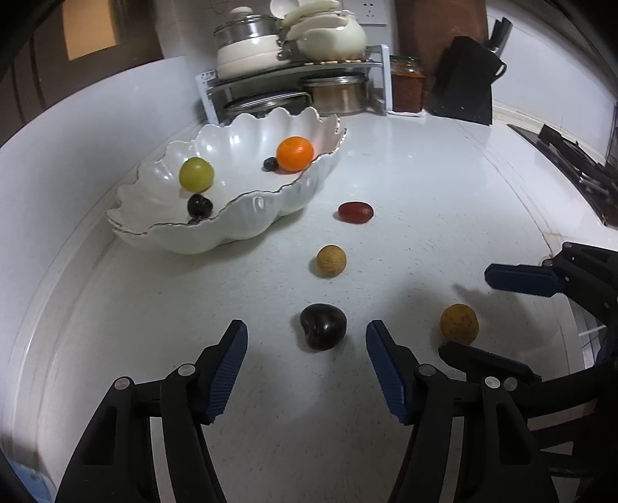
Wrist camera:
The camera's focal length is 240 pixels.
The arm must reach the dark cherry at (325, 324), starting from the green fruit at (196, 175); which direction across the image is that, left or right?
Right
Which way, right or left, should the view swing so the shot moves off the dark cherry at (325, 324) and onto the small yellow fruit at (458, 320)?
Right
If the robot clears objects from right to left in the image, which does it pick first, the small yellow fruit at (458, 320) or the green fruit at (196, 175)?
The small yellow fruit
